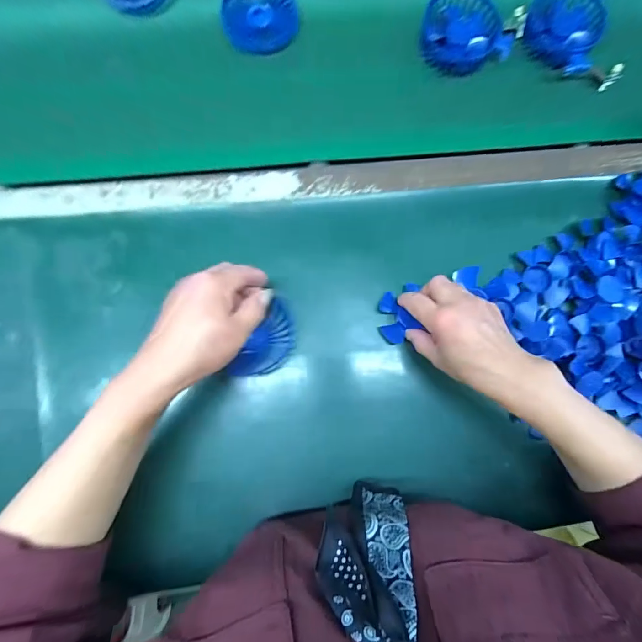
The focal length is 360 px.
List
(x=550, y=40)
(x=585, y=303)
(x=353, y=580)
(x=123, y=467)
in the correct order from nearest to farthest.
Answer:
(x=353, y=580) → (x=123, y=467) → (x=585, y=303) → (x=550, y=40)

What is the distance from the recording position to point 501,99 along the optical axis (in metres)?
0.501

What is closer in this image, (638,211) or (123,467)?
(123,467)

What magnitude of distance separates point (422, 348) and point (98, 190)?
0.392 meters

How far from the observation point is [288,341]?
425mm

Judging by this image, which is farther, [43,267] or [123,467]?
[43,267]

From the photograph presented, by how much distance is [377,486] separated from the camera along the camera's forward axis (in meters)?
0.335

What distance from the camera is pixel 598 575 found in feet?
0.684

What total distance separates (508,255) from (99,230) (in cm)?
45.9

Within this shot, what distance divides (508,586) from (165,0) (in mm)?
685

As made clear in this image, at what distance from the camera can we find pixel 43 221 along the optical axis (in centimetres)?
40.9

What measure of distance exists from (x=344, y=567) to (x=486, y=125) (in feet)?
1.886

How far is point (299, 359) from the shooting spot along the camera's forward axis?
434 mm

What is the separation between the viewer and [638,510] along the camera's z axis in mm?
273

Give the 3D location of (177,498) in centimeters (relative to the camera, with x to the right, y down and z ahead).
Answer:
(-15.5, 19.6, 39.8)

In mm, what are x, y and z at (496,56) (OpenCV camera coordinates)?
(210, -312, 441)

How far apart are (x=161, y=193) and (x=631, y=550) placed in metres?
0.567

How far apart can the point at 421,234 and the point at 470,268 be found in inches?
3.23

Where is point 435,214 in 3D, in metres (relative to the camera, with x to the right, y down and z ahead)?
(0.137, -0.124, 0.431)

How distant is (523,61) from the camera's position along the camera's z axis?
0.468 m

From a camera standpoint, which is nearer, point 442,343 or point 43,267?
point 442,343

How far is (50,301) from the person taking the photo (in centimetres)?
40.3

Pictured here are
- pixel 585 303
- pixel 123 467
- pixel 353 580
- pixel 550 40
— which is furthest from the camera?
pixel 550 40
